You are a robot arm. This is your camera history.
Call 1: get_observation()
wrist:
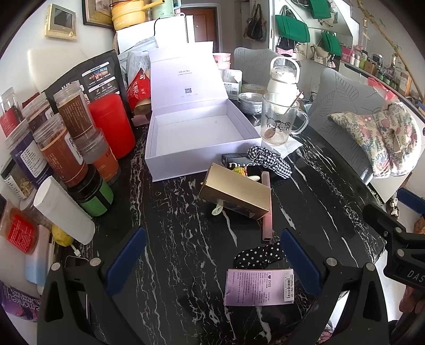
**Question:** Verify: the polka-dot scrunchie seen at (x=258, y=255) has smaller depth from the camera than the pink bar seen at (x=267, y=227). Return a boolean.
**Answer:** true

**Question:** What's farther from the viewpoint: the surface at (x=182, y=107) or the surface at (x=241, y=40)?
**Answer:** That's the surface at (x=241, y=40).

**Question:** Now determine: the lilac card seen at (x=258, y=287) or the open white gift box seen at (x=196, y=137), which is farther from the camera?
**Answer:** The open white gift box, by depth.

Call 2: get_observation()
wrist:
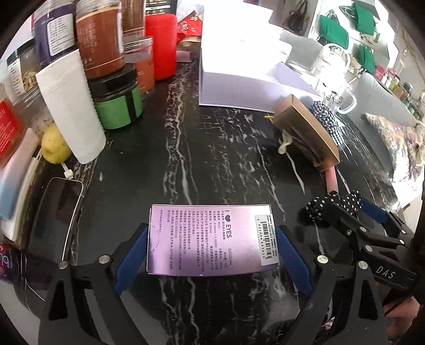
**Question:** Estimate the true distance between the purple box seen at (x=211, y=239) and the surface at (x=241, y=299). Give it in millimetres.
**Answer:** Best guess: 62 mm.

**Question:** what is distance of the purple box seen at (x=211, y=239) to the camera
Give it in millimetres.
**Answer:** Estimated at 102 mm.

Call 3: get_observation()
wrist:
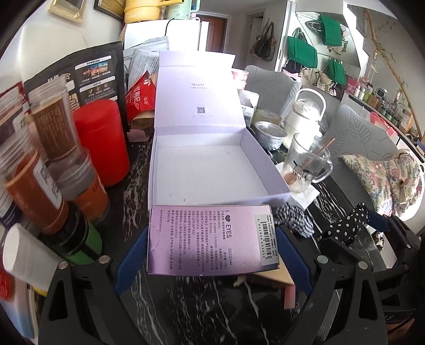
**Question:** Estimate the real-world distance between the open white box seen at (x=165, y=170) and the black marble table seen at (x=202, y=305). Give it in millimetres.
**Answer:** Straight line: 256 mm.

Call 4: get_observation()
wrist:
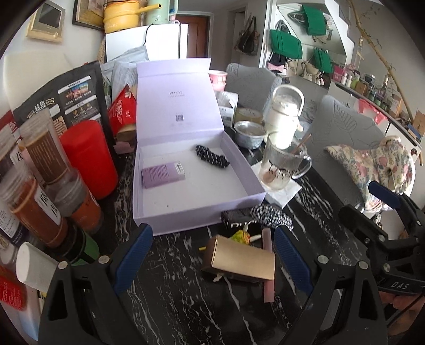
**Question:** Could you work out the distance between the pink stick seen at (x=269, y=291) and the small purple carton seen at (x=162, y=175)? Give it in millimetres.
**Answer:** My estimate is 296 mm.

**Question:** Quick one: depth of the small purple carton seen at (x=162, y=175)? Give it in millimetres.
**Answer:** Depth: 334 mm.

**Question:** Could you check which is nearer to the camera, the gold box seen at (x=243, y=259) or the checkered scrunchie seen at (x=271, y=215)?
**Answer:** That's the gold box.

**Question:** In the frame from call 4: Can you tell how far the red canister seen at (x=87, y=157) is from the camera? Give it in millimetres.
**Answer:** I'd say 224 mm.

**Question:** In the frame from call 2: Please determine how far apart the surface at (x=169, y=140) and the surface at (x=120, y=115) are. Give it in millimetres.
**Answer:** 76 mm

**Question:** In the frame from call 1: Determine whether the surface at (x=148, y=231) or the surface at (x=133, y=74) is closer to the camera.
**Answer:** That would be the surface at (x=148, y=231).

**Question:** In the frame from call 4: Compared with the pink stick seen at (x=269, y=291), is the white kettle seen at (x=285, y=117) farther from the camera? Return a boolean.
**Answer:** true

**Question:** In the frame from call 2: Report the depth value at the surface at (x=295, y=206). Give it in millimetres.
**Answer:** The camera is 157 mm from the surface at (x=295, y=206).

